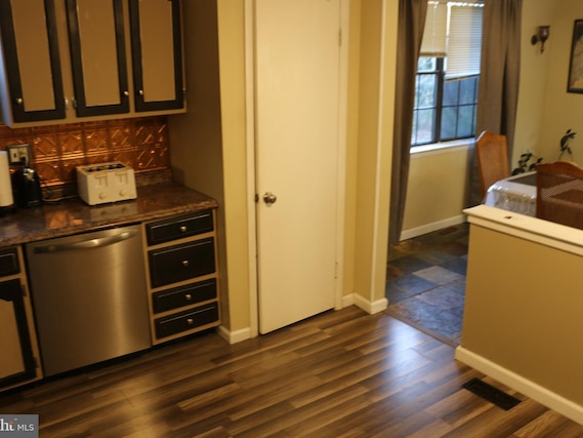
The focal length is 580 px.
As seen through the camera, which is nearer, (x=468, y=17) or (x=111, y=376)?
(x=111, y=376)

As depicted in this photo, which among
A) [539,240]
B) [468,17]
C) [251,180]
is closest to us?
[539,240]

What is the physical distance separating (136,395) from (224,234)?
3.29 ft

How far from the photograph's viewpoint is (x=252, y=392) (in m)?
3.09

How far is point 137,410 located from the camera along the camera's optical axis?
2931 millimetres

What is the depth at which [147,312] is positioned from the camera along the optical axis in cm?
333

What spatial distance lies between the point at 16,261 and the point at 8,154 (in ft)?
2.32

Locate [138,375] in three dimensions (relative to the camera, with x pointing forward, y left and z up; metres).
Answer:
(3.23, 0.85, -0.88)

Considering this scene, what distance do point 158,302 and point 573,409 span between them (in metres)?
2.27

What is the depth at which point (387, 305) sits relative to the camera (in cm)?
407

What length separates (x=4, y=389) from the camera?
2980 millimetres

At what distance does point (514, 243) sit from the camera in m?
2.95

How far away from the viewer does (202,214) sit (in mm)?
3367

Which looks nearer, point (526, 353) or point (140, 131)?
point (526, 353)

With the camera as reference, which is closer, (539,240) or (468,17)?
(539,240)

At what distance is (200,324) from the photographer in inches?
140

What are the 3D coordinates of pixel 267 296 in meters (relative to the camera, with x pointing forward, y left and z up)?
(3.60, 0.15, -0.49)

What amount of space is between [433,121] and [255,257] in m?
2.67

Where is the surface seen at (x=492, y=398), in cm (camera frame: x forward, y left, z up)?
(302, -105, -94)

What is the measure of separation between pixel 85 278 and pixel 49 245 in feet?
0.87

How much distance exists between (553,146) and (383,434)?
453cm

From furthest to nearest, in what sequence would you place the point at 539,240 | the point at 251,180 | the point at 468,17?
the point at 468,17 > the point at 251,180 > the point at 539,240

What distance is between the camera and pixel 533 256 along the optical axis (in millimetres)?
2875
